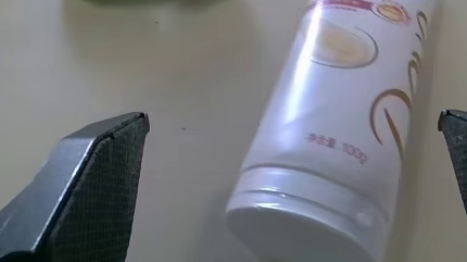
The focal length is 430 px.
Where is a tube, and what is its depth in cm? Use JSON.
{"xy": [314, 201], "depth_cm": 10.5}
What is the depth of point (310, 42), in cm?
15.1
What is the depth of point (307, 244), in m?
0.110
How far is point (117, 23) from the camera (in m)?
0.188
